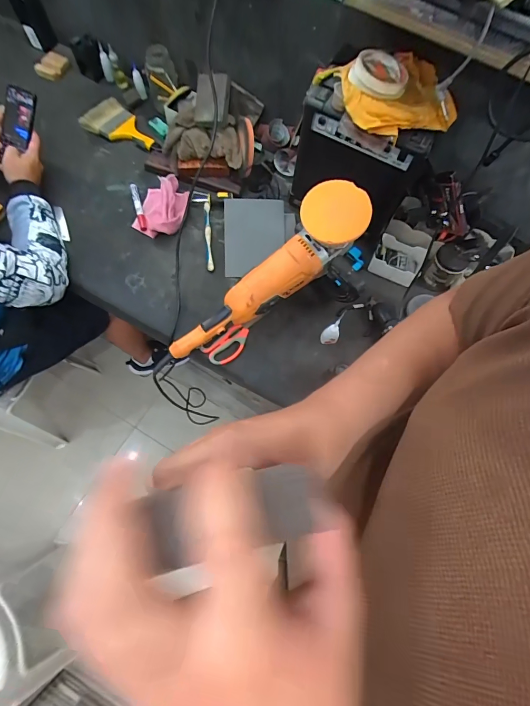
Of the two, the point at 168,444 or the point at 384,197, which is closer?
the point at 384,197

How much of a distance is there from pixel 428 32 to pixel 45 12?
3.710 feet

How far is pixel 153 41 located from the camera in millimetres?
883

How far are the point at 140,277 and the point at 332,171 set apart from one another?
48.1 cm

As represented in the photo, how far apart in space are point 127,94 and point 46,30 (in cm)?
31.4

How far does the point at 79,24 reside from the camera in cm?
97.1

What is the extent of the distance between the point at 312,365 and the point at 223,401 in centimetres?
79.3

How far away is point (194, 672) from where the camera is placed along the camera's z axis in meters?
0.131

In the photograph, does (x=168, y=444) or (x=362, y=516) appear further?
(x=168, y=444)

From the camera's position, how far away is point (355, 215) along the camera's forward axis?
0.620 meters

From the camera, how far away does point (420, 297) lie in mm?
788

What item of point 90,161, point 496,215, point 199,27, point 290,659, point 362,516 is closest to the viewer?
point 290,659

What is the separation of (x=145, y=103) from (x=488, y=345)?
3.707ft

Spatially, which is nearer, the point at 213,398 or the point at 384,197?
the point at 384,197

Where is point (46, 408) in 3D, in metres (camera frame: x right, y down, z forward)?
(-0.815, 0.207, 1.320)

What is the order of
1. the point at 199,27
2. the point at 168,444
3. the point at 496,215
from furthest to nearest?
1. the point at 168,444
2. the point at 199,27
3. the point at 496,215

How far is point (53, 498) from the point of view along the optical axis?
1.322m

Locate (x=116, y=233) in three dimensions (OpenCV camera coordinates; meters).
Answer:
(-0.345, -0.279, 0.825)

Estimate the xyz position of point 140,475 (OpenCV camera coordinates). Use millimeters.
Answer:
(-493, 487, 1403)

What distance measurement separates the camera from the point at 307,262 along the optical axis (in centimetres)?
67.6

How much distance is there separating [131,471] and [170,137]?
3.817ft

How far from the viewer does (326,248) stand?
682 millimetres

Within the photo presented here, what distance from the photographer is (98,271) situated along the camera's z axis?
0.790m
